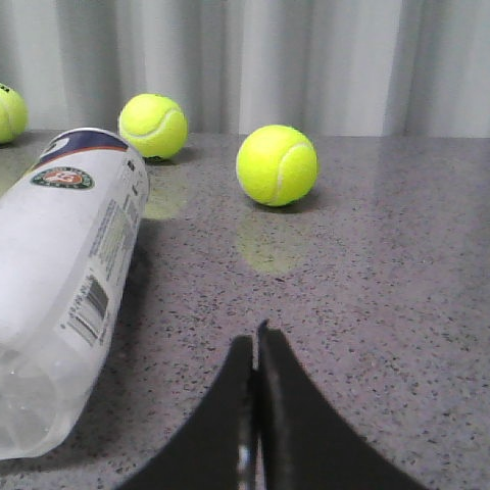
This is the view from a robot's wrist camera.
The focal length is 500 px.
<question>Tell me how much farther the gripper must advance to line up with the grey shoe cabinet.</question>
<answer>Not visible</answer>
